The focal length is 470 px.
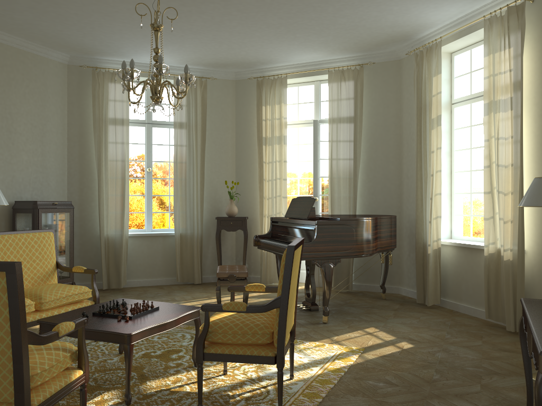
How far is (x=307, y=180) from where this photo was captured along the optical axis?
26.1 feet

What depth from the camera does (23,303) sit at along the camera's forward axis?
2146 mm

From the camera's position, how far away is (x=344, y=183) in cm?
719

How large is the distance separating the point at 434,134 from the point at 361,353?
3081mm

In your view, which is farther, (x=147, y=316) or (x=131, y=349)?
(x=147, y=316)

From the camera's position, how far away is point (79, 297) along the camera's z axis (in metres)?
4.33

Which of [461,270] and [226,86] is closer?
[461,270]

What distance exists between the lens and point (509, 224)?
4.91m

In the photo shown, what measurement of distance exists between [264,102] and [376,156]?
2047 millimetres

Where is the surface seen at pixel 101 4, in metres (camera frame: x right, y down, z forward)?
(-1.92, -2.25, 5.30)

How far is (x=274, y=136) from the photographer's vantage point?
25.1ft

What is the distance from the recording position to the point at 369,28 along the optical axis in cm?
605

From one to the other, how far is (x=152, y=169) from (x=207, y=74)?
1.87 m

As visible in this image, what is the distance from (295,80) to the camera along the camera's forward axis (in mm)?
7836

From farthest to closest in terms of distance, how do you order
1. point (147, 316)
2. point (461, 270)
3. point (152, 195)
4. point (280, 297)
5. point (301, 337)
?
1. point (152, 195)
2. point (461, 270)
3. point (301, 337)
4. point (147, 316)
5. point (280, 297)

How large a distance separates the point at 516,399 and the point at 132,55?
21.5ft

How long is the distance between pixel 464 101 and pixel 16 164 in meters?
6.13

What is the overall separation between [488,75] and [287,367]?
12.5ft

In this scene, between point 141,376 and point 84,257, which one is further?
point 84,257

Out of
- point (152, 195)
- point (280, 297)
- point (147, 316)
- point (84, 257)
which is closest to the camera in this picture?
point (280, 297)

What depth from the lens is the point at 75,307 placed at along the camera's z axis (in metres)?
4.30

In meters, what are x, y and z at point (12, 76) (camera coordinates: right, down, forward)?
(-3.52, -1.72, 6.40)

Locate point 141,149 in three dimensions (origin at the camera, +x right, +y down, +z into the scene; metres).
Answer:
(-2.18, -0.90, 7.92)
